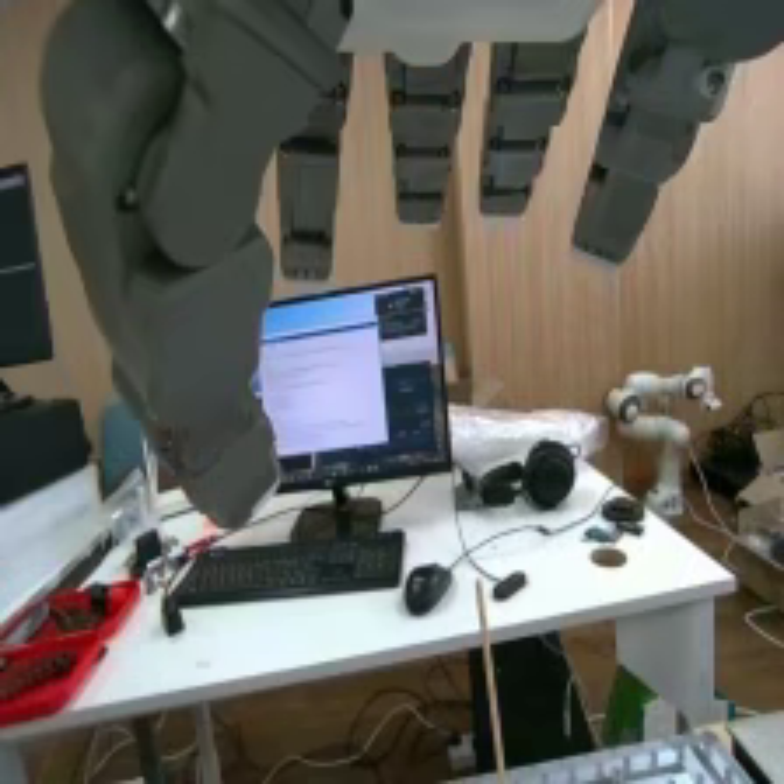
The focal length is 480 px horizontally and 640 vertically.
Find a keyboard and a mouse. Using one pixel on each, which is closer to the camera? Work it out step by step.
Keyboard: at (222, 575), depth ≈ 93.8 cm
Mouse: at (425, 586), depth ≈ 78.1 cm
Compare the depths: 78.1 < 93.8
Answer: mouse
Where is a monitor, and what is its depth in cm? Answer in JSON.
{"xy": [351, 386], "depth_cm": 105.9}
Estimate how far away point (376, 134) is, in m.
2.708
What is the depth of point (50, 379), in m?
2.730
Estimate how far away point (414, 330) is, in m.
1.046
